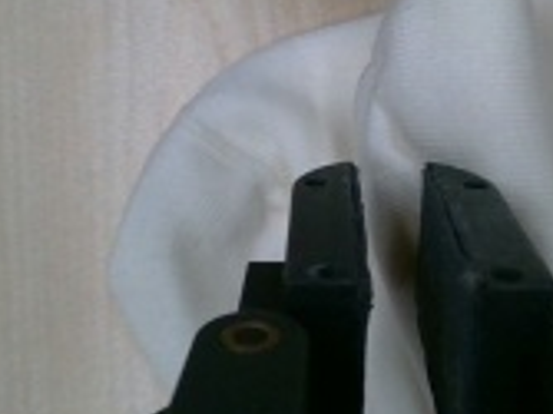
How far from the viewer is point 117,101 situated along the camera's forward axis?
146 mm

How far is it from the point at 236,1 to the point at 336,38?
22 mm

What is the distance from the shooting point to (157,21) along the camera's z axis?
0.14 metres

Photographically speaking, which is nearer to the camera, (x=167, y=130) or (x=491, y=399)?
(x=491, y=399)

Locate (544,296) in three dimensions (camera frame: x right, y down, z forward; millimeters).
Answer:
(24, 8, 64)

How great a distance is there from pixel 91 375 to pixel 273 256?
0.04 m

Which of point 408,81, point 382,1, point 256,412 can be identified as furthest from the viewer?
point 382,1

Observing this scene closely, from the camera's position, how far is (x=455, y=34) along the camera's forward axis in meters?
0.09

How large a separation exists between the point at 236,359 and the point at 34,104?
10.4 cm

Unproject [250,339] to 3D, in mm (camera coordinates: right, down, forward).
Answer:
(-2, 12, 65)

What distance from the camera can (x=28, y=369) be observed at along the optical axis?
146mm

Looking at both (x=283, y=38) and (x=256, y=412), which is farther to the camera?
(x=283, y=38)

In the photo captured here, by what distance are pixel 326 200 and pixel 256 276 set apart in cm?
1.2

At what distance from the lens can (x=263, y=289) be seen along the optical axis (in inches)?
3.11

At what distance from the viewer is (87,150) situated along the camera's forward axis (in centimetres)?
14.6

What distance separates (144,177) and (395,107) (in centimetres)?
6.3

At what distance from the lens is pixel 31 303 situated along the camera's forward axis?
0.480 ft

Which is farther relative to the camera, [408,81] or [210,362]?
[408,81]

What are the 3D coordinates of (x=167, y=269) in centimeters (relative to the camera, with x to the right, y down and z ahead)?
(-2.1, 1.2, 14.0)

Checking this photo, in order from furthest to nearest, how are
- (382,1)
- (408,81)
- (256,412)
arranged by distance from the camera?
(382,1) > (408,81) > (256,412)

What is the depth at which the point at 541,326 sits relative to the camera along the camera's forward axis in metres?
0.07

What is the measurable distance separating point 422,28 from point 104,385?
9.2 centimetres

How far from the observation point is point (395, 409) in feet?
0.34
